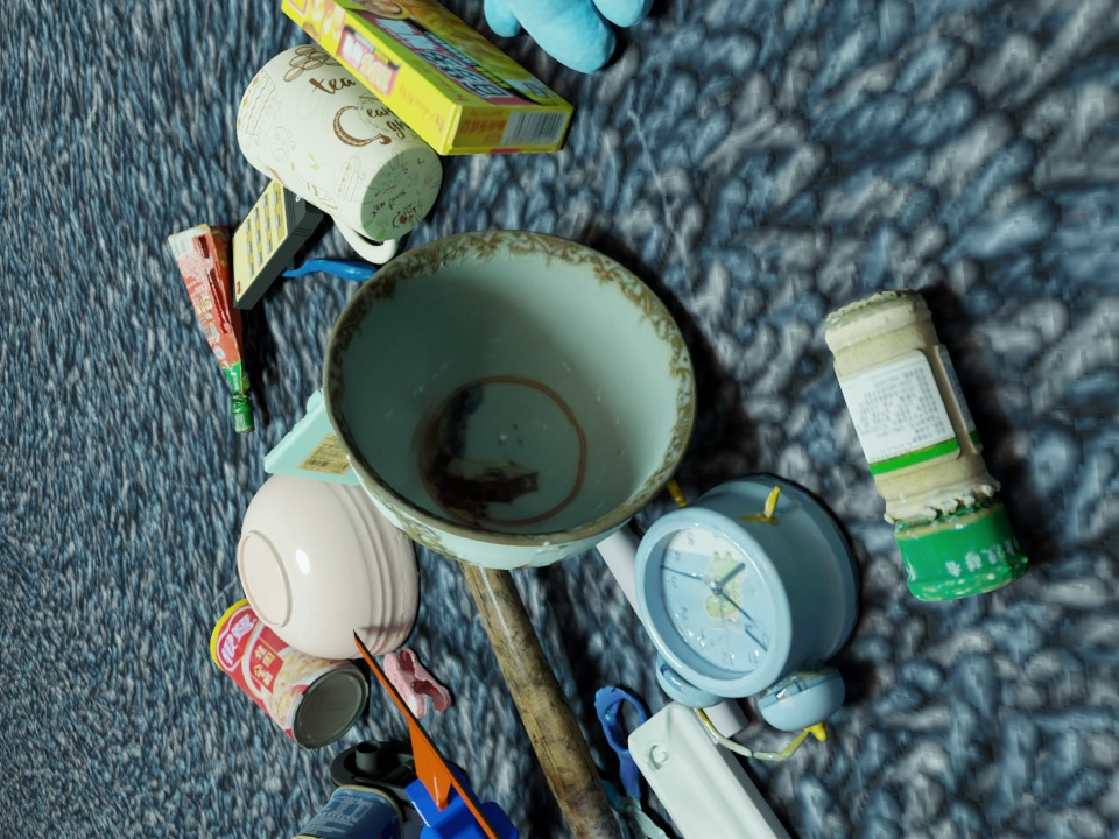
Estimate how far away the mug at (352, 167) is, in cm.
61.5
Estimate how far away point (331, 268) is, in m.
0.684
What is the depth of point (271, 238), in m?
0.716
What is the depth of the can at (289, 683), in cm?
79.6
